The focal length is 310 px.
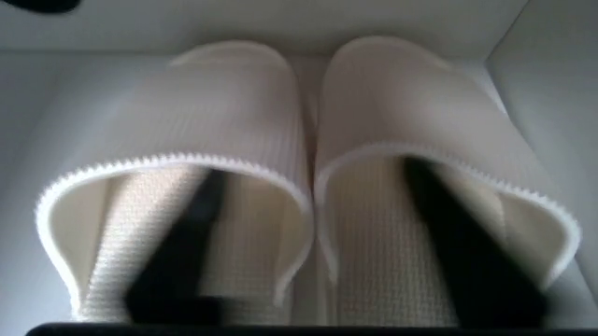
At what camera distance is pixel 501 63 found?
169 mm

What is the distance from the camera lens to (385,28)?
0.565 ft

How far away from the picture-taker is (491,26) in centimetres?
16.7

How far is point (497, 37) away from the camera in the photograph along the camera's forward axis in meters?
0.171

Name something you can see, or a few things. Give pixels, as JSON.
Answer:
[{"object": "cream slippers", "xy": [234, 103]}]

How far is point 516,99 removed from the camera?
0.522 feet

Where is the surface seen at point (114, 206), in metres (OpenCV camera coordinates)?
(-0.073, 0.016, 0.120)

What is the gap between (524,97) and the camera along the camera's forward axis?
15.4 centimetres

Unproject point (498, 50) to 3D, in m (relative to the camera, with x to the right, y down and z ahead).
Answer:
(0.113, -0.065, 0.172)

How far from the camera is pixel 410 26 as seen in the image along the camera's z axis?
0.559ft

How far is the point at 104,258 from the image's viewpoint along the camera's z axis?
0.114m
